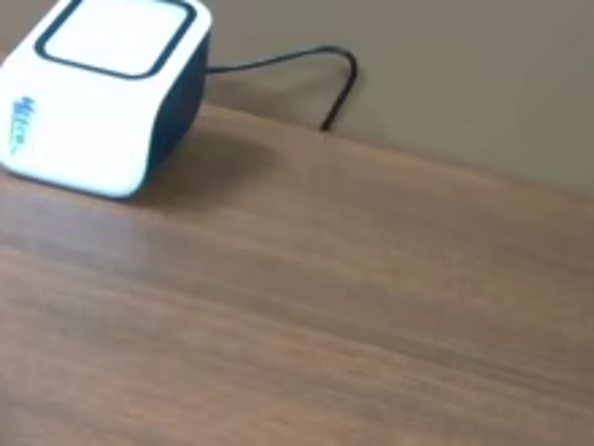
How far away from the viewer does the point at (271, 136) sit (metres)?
About 0.614 metres.
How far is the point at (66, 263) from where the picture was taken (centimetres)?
About 45.1 centimetres.
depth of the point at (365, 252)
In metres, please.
About 0.495 metres.
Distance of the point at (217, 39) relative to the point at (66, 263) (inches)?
About 9.5 inches.
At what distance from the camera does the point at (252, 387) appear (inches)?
About 15.2 inches.
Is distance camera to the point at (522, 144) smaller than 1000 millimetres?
Yep.
